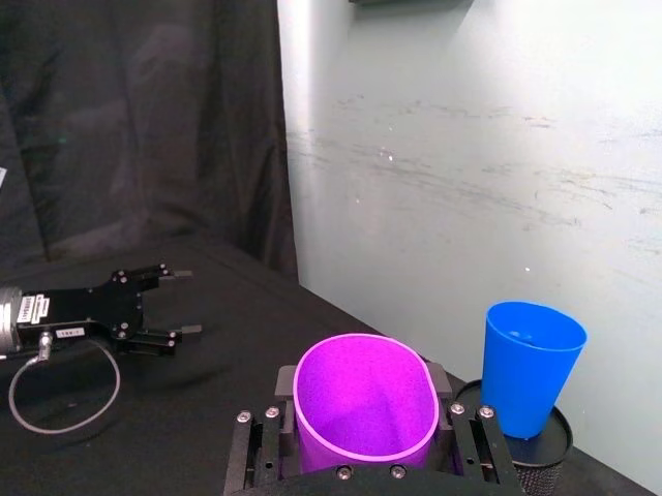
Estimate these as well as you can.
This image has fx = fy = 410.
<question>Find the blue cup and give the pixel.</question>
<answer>(529, 361)</answer>
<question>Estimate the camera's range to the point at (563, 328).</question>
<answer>29.0 centimetres</answer>
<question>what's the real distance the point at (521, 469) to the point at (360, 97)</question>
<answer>77.1 centimetres</answer>
